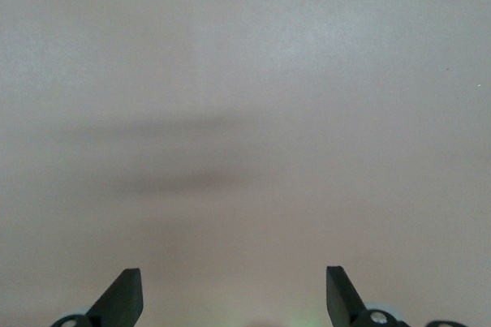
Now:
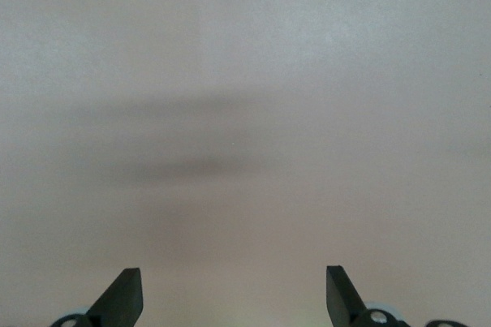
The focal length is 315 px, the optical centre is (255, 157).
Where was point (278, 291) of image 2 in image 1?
[269, 276]
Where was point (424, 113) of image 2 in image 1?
[399, 103]
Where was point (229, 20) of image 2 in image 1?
[220, 19]
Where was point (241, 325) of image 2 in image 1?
[233, 310]
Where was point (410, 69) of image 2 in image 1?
[385, 63]
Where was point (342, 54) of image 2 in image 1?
[323, 50]
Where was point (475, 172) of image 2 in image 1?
[448, 158]
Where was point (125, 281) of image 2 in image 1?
on the gripper
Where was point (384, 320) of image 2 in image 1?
on the gripper
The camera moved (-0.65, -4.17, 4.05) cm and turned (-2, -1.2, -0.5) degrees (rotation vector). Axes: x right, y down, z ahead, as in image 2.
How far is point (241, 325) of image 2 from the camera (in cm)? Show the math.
Match in image 1: (233, 310)
Lens distortion: small
Corrected for the turn = (233, 310) rotated by (2, 1.2, 0.5) degrees = (239, 296)
Parallax in y = 296 - 325 = -29 px
Pixels from centre = 296 - 157 = 139 px
Depth = (focal length · move down - pixels from centre · move ahead) / parallax = (315 · (-4.17) - 139 · 4.05) / (-29) = (-1313.55 - 562.95) / (-29) = -1876.5 / (-29) = 64.7 cm
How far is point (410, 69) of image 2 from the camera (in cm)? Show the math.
Match in image 1: (385, 63)
Lens distortion: small
Corrected for the turn = (385, 63) rotated by (2, 1.2, 0.5) degrees = (395, 51)
Parallax in y = 51 - 69 = -18 px
Pixels from centre = 51 - 157 = -106 px
Depth = (focal length · move down - pixels from centre · move ahead) / parallax = (315 · (-4.17) - (-106) · 4.05) / (-18) = (-1313.55 - (-429.3)) / (-18) = -884.25 / (-18) = 49.1 cm
